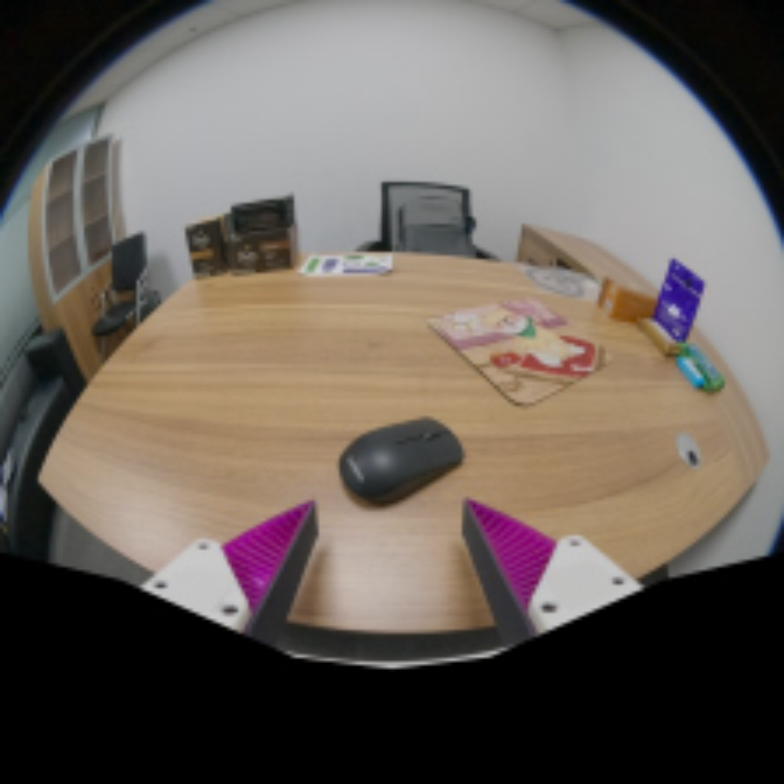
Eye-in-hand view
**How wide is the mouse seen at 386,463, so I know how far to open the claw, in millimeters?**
57 mm

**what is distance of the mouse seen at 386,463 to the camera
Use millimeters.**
The camera is 229 mm from the mouse seen at 386,463.

